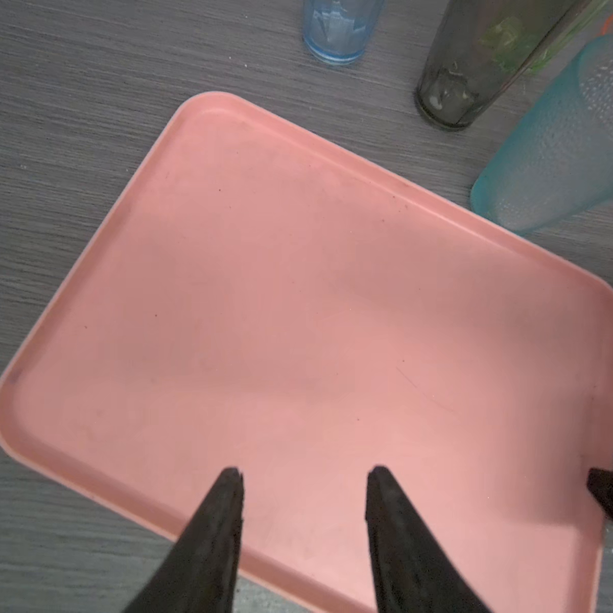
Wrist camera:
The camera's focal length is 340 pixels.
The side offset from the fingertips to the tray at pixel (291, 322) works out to 0.2 inches to the left.
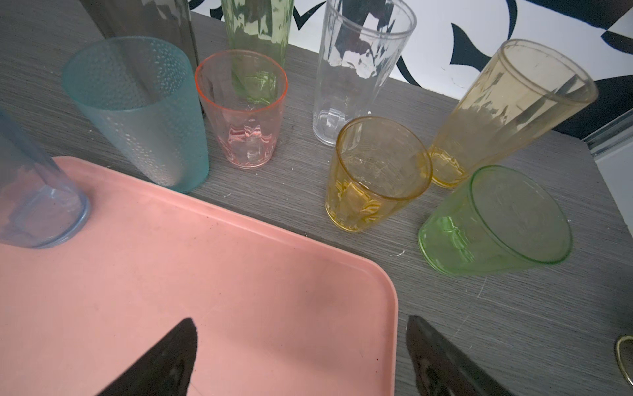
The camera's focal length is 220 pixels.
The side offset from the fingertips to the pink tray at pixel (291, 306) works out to 0.3 inches to the left.
